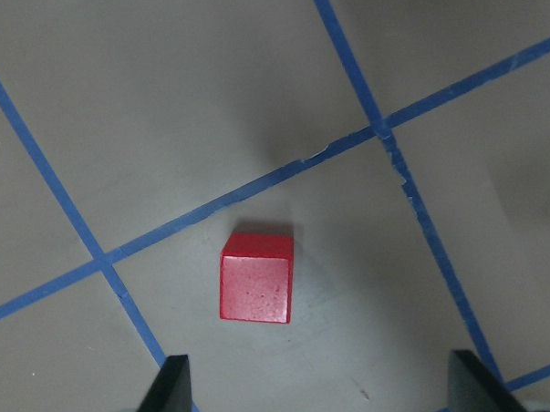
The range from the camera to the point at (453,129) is 305 mm.
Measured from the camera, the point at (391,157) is 311 mm away.
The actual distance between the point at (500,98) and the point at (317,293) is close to 196 mm.
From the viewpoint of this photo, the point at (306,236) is 325 mm away.
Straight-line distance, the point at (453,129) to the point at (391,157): 48 mm.
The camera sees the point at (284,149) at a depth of 313 mm.
